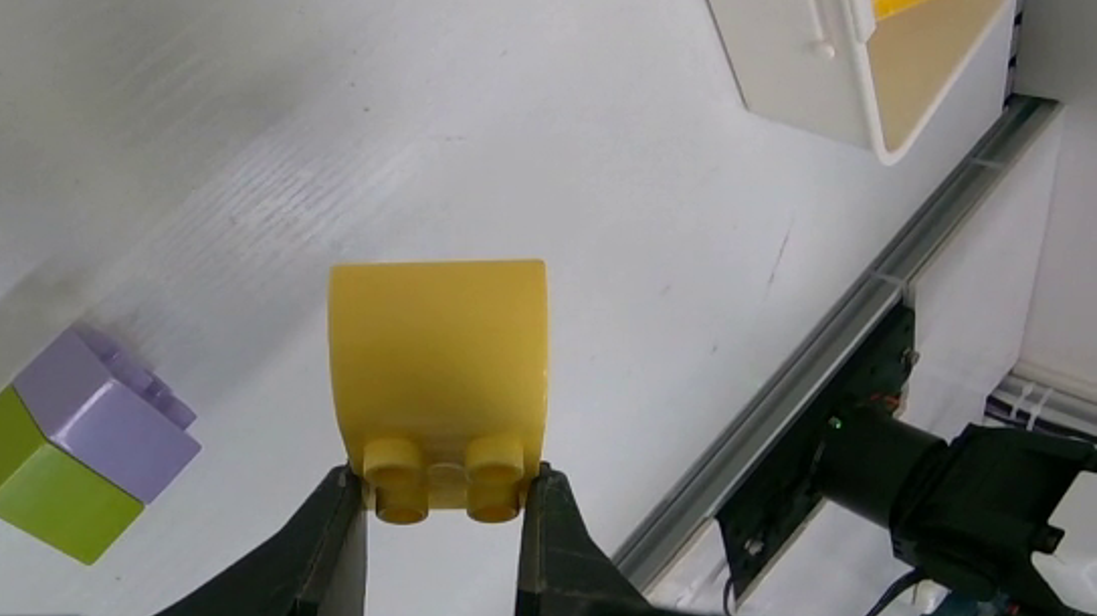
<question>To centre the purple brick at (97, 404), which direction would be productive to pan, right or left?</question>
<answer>left</answer>
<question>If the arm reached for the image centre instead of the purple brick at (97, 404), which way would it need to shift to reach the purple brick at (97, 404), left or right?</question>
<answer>left</answer>
